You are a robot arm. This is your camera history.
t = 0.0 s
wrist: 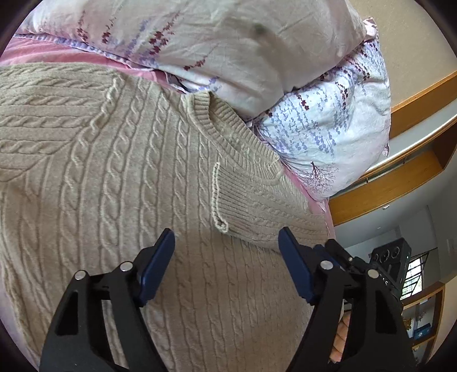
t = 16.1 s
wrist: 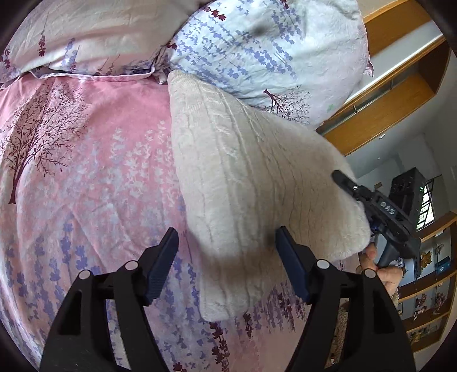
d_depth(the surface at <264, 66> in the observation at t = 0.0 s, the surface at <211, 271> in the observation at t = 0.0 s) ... 4.7 cm.
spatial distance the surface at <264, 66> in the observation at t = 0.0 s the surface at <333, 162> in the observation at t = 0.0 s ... 26.9 cm.
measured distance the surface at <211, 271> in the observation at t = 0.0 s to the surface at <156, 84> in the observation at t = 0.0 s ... 20.2 cm.
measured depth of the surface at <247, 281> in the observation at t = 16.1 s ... 10.8 cm.
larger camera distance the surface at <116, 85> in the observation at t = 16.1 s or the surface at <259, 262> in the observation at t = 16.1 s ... The surface at <116, 85> in the observation at t = 16.1 s.
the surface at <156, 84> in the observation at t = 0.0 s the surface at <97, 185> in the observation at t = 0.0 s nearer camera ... The surface at <97, 185> in the observation at t = 0.0 s.
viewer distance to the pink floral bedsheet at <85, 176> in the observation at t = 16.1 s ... 10.2 cm.
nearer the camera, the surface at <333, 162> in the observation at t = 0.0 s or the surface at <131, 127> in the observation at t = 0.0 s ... The surface at <131, 127> in the observation at t = 0.0 s.
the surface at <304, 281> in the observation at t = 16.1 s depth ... 6.8 cm.
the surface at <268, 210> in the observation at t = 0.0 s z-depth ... 24.6 cm.
